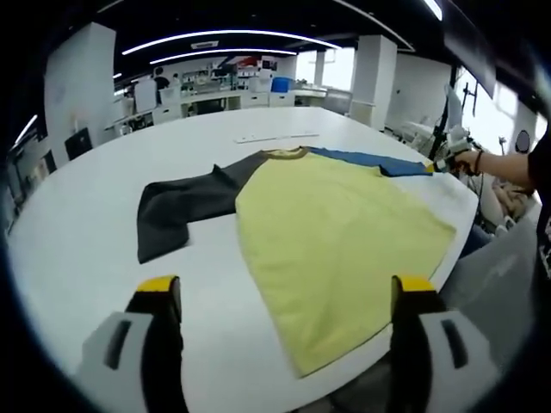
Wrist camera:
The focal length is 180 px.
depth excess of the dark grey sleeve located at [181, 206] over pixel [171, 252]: 49 mm
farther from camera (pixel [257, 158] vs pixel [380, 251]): pixel [257, 158]
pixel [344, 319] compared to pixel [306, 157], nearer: pixel [344, 319]
